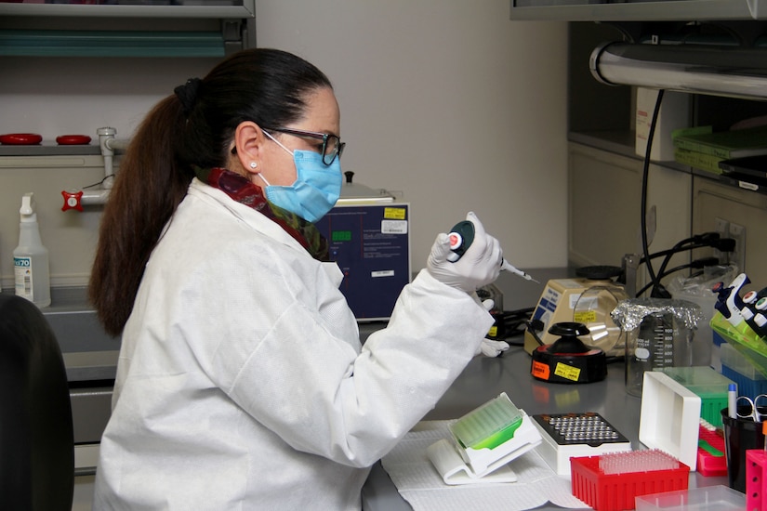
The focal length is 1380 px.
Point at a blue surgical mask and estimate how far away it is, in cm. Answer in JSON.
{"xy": [308, 186], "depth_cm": 257.6}
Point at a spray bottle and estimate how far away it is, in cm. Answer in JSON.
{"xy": [31, 257], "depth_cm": 374.0}
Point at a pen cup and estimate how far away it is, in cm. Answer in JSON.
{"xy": [739, 445], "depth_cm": 232.3}
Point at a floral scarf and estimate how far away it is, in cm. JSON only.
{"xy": [265, 208], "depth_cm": 249.4}
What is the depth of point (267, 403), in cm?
229.0
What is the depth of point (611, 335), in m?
3.096
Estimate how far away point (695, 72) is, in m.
2.802
